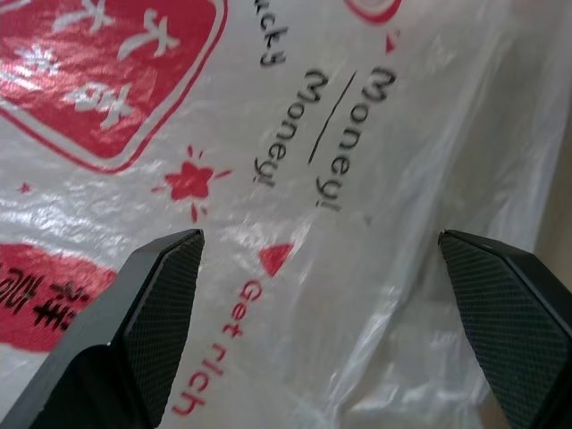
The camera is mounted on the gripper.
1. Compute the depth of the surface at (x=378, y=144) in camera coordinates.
Around 12.3cm
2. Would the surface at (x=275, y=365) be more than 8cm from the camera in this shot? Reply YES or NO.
YES
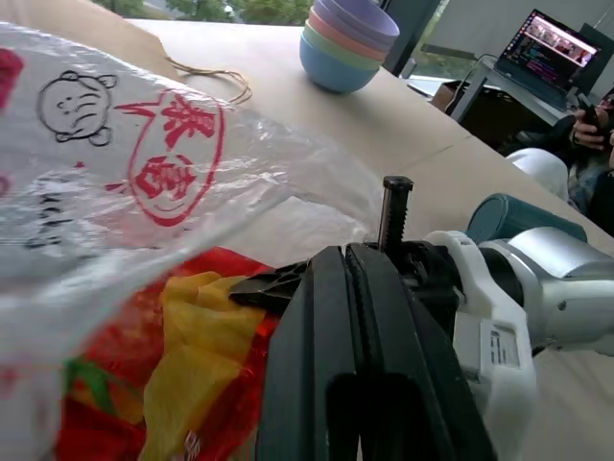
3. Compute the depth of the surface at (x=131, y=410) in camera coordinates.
Around 15.4cm
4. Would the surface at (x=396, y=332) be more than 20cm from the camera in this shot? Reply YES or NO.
NO
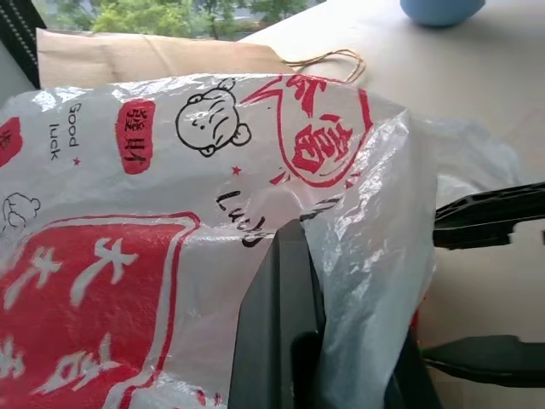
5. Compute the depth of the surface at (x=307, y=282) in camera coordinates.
Around 6.7cm
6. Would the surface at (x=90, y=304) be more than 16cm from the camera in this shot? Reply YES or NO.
NO
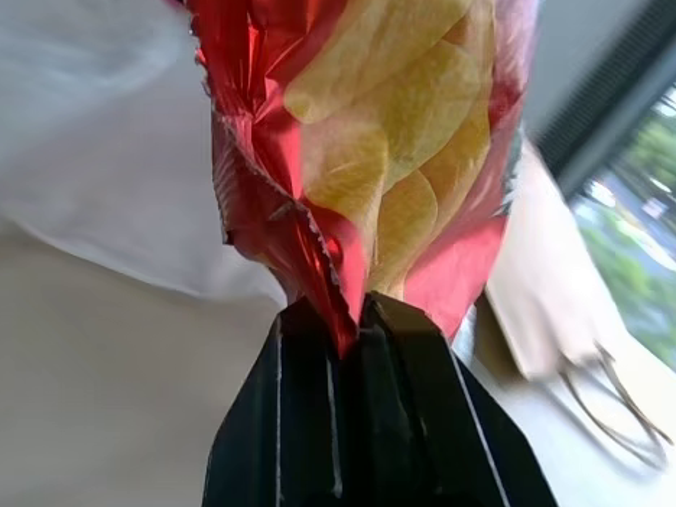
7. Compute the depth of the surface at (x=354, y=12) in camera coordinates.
Around 8.9cm
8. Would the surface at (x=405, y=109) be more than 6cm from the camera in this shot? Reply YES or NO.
YES
